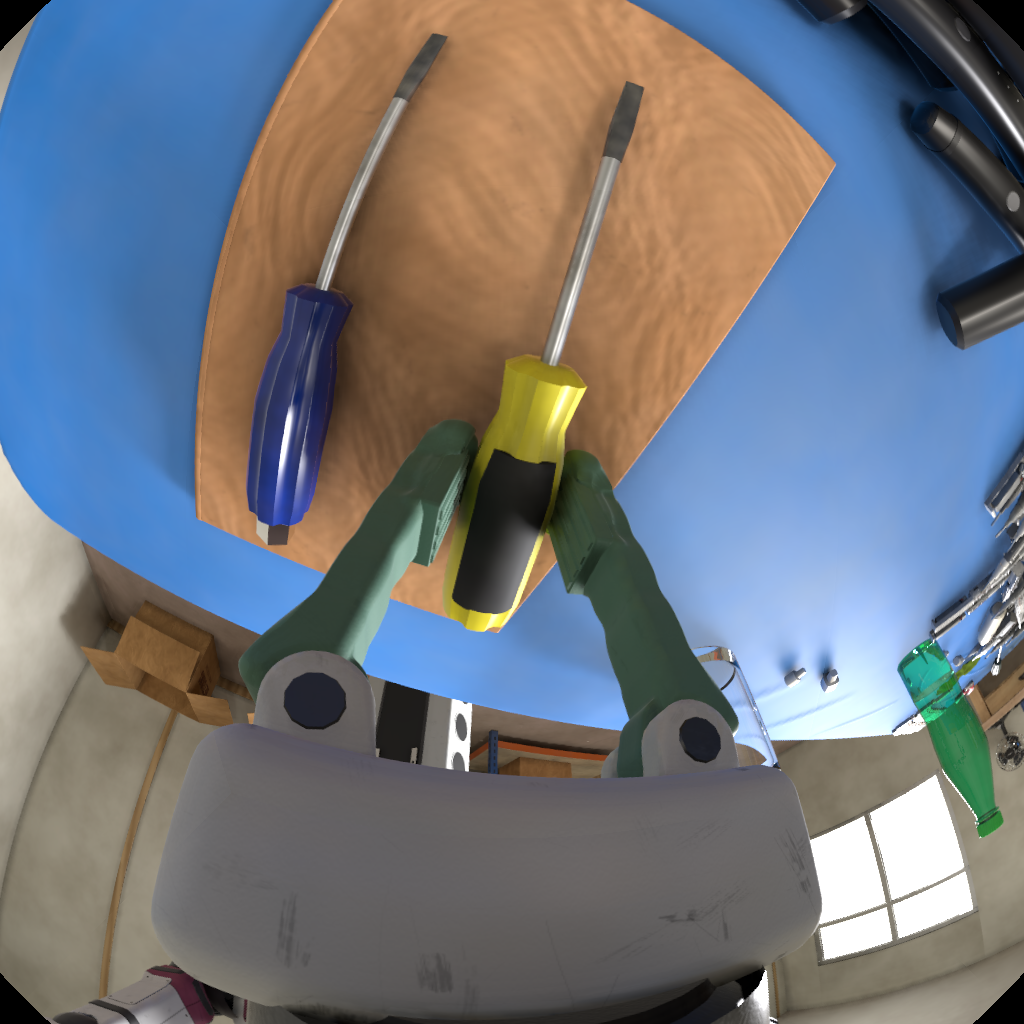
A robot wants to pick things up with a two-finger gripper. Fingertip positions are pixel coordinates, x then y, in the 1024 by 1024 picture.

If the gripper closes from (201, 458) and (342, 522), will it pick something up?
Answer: No

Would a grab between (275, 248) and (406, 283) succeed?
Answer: Yes

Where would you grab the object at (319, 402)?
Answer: [[242, 345], [384, 405]]

